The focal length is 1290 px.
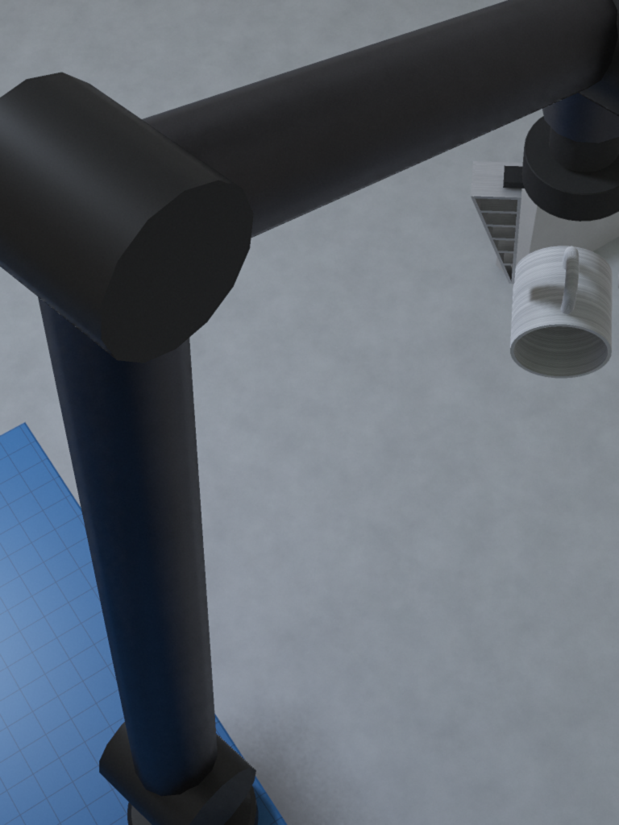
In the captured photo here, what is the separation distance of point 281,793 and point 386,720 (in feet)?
0.57

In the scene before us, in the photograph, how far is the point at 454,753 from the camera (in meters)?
1.75

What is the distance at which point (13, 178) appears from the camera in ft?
1.59

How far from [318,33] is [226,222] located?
7.040ft

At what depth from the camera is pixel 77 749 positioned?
3.726ft

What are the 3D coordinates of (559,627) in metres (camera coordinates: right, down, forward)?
(0.358, 0.307, 1.846)

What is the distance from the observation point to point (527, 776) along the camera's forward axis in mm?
1732

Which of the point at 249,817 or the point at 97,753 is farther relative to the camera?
the point at 97,753

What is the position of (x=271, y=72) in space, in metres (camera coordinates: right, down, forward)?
(-0.074, -0.655, 2.485)

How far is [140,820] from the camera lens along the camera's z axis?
106.5 cm

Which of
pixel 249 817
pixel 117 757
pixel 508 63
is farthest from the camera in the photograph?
pixel 249 817

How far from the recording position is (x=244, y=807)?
3.506 feet

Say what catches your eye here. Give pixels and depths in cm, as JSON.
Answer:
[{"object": "mug", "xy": [562, 301], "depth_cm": 101.4}]

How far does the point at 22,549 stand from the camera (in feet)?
4.08

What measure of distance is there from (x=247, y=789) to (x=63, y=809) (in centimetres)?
20.1

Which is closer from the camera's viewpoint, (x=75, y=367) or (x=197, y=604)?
(x=75, y=367)

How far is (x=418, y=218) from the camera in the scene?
227.2 cm

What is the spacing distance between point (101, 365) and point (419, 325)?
1.63 m
